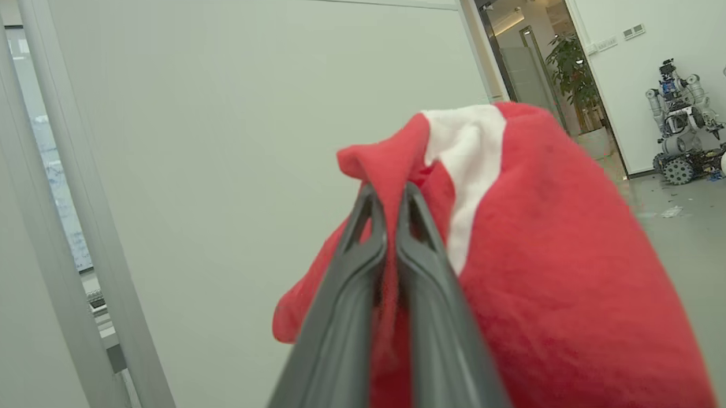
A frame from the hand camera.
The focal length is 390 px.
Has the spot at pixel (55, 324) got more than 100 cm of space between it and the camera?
no
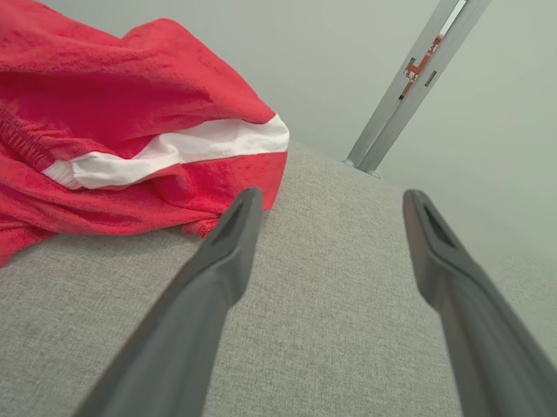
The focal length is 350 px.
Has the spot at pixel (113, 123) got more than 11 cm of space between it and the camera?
yes
